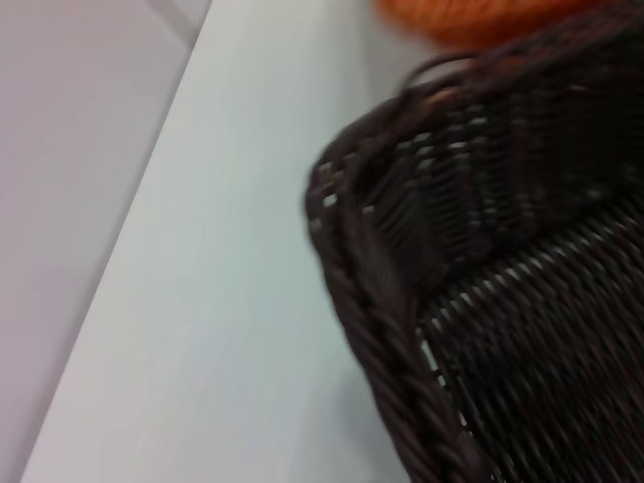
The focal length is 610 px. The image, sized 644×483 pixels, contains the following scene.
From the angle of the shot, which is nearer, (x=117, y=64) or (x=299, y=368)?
(x=299, y=368)

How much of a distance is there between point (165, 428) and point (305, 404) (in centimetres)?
9.5

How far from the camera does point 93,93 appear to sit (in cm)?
46.9

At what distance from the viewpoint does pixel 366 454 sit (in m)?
0.34

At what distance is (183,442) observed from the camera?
0.38 metres

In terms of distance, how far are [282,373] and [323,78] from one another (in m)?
0.21

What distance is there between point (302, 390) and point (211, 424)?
0.215ft

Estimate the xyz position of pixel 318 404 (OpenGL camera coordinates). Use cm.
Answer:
(0.2, -9.4, -36.1)

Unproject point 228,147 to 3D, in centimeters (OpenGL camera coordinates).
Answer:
(-6.5, 7.2, -45.9)

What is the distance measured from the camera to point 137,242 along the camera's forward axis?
0.47 metres

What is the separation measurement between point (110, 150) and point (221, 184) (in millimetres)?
104

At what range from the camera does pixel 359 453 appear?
1.114 feet

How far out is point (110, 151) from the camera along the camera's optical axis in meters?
0.48

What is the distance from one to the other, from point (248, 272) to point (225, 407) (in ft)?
0.29

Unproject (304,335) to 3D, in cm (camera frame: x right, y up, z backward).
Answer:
(-0.7, -5.7, -38.1)

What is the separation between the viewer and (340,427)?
350 millimetres

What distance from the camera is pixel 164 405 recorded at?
0.40 metres

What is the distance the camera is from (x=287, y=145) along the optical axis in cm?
43.8

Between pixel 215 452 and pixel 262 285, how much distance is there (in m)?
0.11

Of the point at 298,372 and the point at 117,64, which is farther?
the point at 117,64
